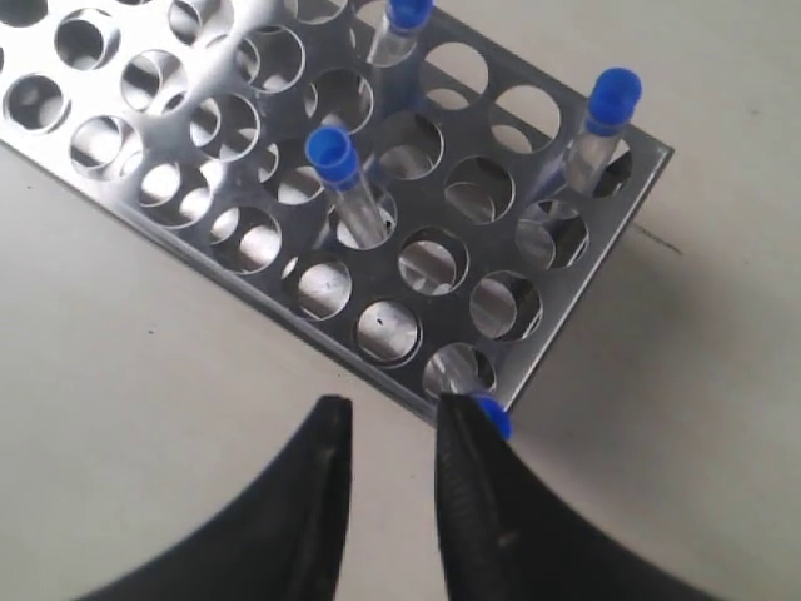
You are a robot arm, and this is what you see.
Going by the hand-eye camera, the hand must shift toward the blue-capped tube at pixel (x=332, y=155) up.
The TCP must translate sideways to align with the blue-capped tube at pixel (x=332, y=155), by 1.6 cm left.
Along where the gripper points, the separation between its tips and the blue-capped tube at pixel (x=332, y=155) is 5.4 cm.
